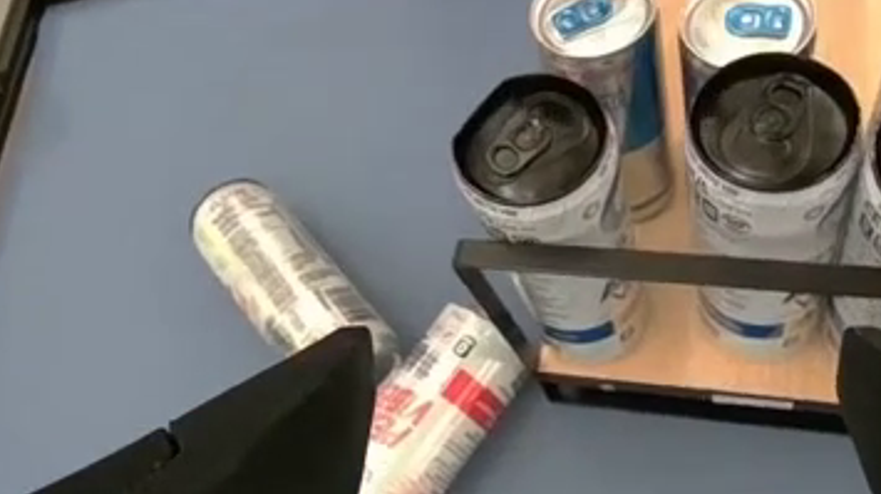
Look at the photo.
Getting the TCP in line with the red-and-white can at column 445, row 393 takes 5.5 centimeters to the left and 16.1 centimeters down.
The distance from the fingertips to the silver can at column 286, row 281 is 37.1 centimeters.
Counting only the direction the gripper points, the red-and-white can at column 445, row 393 is ahead of the jaw tips by 24.9 centimeters.
